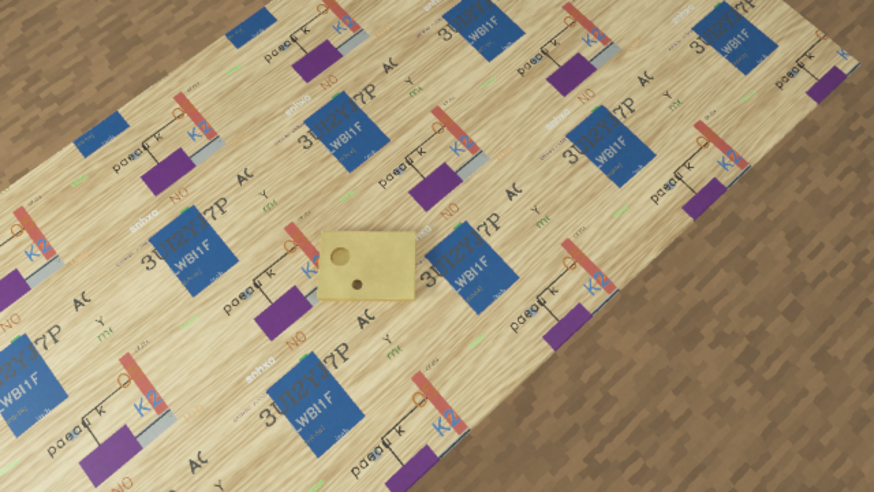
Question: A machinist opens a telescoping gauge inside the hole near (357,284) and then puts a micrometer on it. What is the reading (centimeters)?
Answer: 1.1

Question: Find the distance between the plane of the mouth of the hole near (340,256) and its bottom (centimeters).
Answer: 1.1

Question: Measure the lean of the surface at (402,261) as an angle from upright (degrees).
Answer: 90

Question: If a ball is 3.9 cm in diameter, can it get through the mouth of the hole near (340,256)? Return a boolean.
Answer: false

